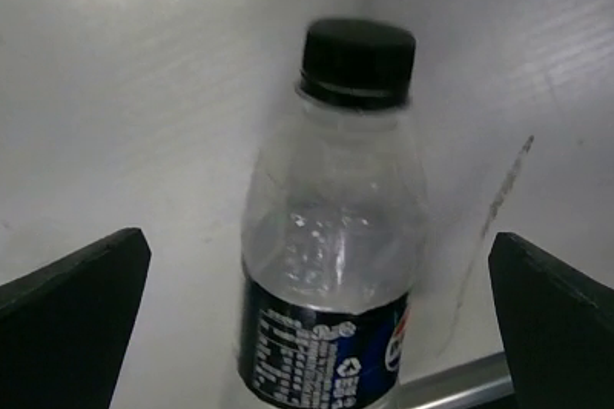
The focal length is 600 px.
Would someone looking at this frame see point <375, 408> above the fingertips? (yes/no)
No.
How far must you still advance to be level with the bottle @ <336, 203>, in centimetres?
~1.7 cm.
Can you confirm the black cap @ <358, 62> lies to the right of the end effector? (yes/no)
Yes.
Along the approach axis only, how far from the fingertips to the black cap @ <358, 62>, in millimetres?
~36 mm.
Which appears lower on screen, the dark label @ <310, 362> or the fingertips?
The dark label @ <310, 362>.
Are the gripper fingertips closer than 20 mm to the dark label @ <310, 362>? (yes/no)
No.
